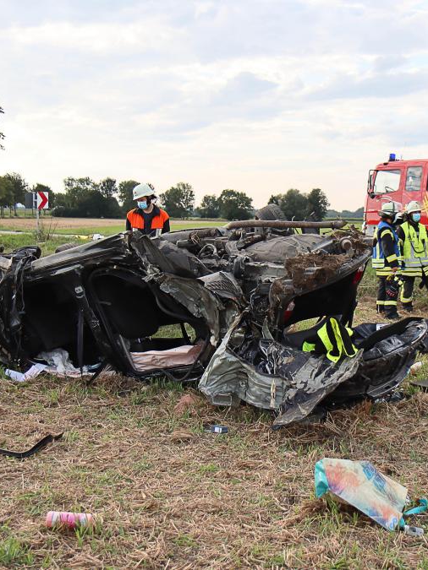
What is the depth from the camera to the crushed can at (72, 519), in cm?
283.4
